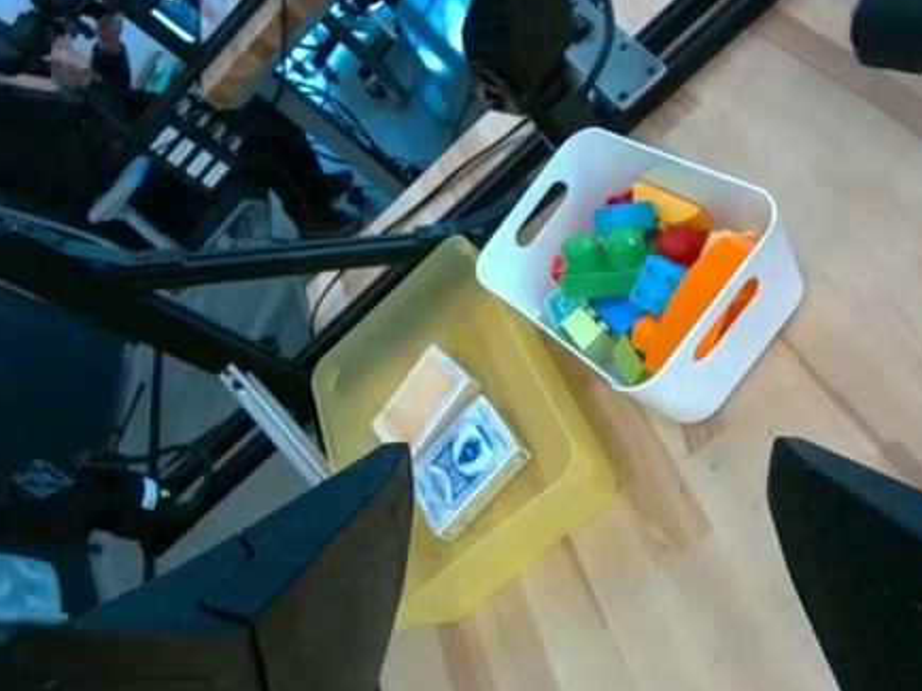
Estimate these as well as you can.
Horizontally, is the gripper to the left or right of the small red block at (683, 239) in the frame? Format: JSON
Answer: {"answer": "left"}
Quick one: left or right to back the gripper off from the orange block at (716, 266)? Format: JSON
Answer: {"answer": "left"}
